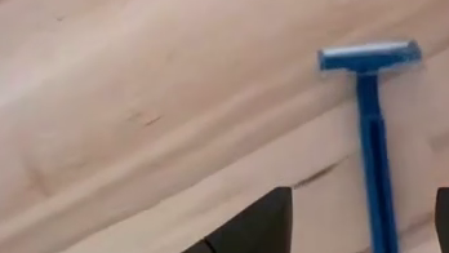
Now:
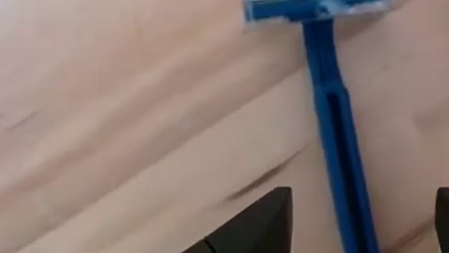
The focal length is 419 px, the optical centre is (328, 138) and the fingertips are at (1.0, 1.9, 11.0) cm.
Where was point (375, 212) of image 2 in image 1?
[396, 203]
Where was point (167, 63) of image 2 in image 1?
[254, 90]
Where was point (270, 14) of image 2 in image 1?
[336, 66]
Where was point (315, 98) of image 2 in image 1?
[360, 123]
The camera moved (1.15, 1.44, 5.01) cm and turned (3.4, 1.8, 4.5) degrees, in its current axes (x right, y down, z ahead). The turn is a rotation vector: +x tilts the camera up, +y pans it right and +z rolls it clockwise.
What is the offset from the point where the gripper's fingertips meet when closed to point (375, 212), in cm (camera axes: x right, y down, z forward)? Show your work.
Match in image 1: (396, 203)
Lens distortion: small
Corrected for the turn = (396, 203) rotated by (-3.4, -1.8, -4.5) degrees = (389, 223)
Disparity in x = 389 - 375 = 14 px
Pixels from centre = 389 - 328 = 61 px
Depth = (focal length * move right - pixels from centre * move ahead) / disparity = (419 * 1.15 - 61 * 5.01) / 14 = (481.85 - 305.61) / 14 = 176.24 / 14 = 12.6 cm
Right of the camera = (x - centre x) * depth / focal length = (375 - 328) * 12.6 / 419 = 1.4 cm
Down from the camera = (y - centre y) * depth / focal length = (212 - 138) * 12.6 / 419 = 2.2 cm
From the fingertips = (right, down, depth) - fingertips = (1.4, 2.2, 12.6) - (1.0, 1.9, 11.0) = (0.4, 0.3, 1.6) cm
Between the fingers? maybe
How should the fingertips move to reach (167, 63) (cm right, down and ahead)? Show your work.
Match in image 1: (254, 90)
Lens distortion: small
Corrected for the turn = (254, 90) rotated by (-3.4, -1.8, -4.5) degrees = (238, 121)
Disparity in x = 238 - 167 = 71 px
Pixels from centre = 238 - 328 = -90 px
Depth = (focal length * move right - pixels from centre * move ahead) / disparity = (419 * 1.15 - (-90) * 5.01) / 71 = (481.85 - (-450.9)) / 71 = 932.75 / 71 = 13.1 cm
Right of the camera = (x - centre x) * depth / focal length = (167 - 328) * 13.1 / 419 = -5.0 cm
Down from the camera = (y - centre y) * depth / focal length = (63 - 138) * 13.1 / 419 = -2.3 cm
From the fingertips = (right, down, depth) - fingertips = (-5.0, -2.3, 13.1) - (1.0, 1.9, 11.0) = (-6.0, -4.2, 2.1) cm
Between the fingers? no
